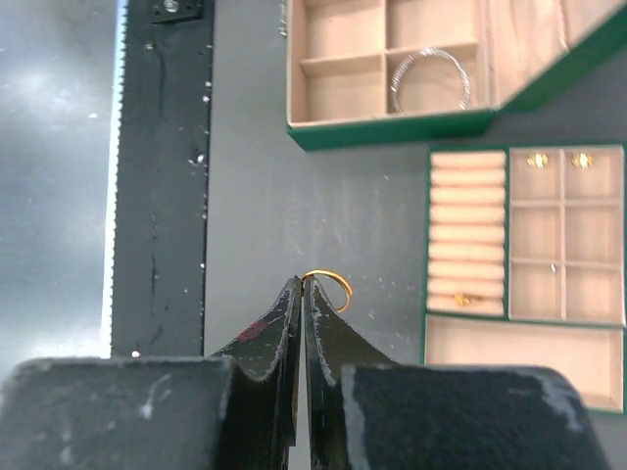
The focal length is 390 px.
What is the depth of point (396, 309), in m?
0.361
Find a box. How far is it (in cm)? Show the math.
Location: (521, 51)
Endpoints: (288, 74), (583, 74)
Apparent size = 583 - 288 = 295 px
Real size ~ 22.5 cm
Distance from the camera = focal length * real size / apparent size = 390 * 22.5 / 295 = 29.7 cm
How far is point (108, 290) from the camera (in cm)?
43.9
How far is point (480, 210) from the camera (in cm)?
33.2
